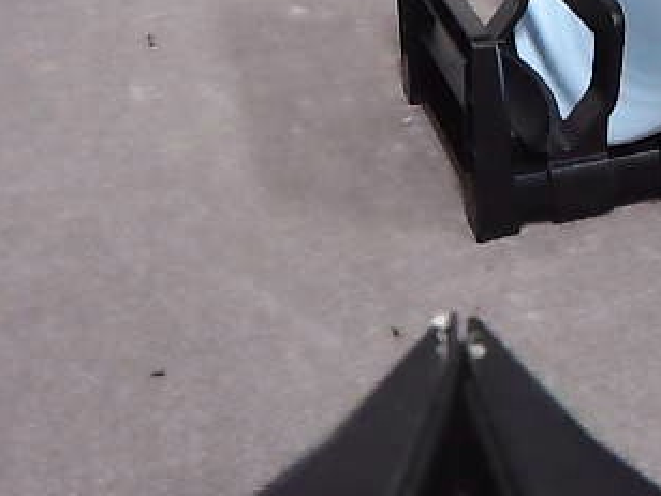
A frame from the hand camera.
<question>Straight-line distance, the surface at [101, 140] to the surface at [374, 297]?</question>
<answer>around 161 mm</answer>
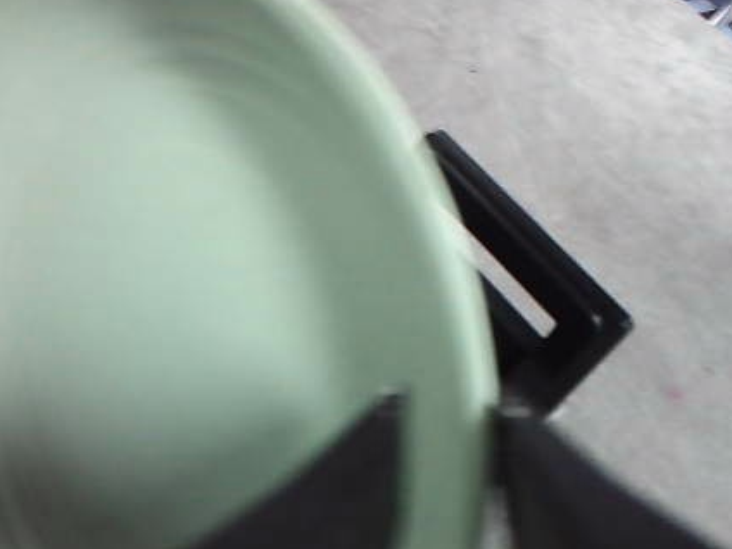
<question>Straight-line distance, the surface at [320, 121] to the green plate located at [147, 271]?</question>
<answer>around 50 mm</answer>
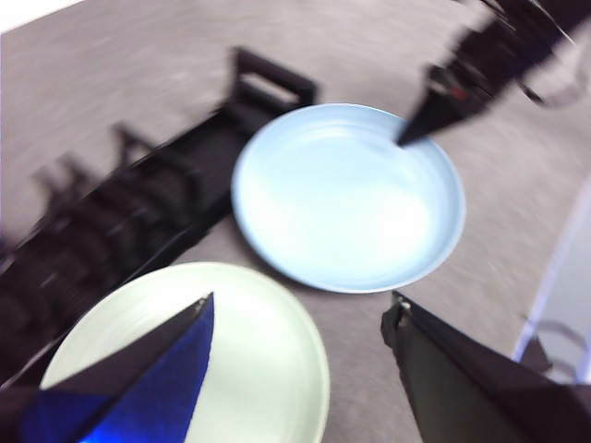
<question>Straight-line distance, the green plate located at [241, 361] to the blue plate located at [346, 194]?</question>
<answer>around 203 mm</answer>
